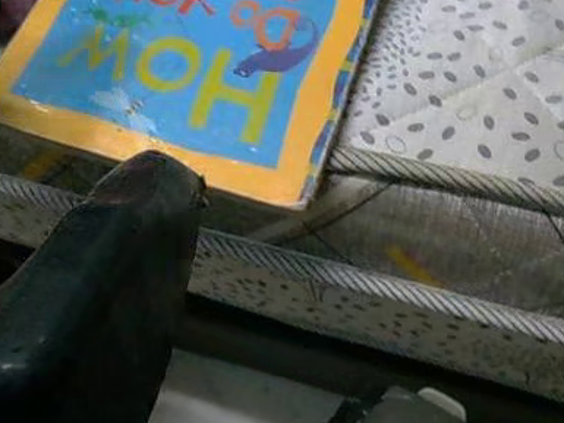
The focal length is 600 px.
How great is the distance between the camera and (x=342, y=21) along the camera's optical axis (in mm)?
302

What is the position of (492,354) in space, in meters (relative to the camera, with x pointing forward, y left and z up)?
(0.340, -0.122, -0.083)

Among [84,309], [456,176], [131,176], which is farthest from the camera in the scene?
[456,176]

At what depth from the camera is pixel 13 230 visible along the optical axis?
45.5 centimetres

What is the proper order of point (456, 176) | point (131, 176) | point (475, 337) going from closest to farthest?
point (131, 176) → point (456, 176) → point (475, 337)

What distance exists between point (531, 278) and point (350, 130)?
11.2 centimetres

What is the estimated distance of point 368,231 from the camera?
294mm

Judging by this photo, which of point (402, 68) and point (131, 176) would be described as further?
point (402, 68)

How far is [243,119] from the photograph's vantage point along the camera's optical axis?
0.29 meters

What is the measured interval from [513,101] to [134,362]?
260 millimetres

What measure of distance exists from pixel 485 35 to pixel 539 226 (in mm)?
113

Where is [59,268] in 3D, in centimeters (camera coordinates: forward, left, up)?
(6.6, 2.3, -0.6)

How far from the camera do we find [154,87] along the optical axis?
0.967ft

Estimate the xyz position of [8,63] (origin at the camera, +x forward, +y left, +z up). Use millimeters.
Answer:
(303, 133, 73)

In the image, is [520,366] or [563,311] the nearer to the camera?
[563,311]

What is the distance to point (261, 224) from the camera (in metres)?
0.32

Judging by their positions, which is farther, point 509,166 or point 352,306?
point 352,306

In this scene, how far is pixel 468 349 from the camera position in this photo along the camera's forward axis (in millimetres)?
343

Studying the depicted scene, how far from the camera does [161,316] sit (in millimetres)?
83

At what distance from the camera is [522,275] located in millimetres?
275

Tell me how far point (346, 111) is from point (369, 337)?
16.4cm

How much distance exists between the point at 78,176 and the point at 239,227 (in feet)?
0.32
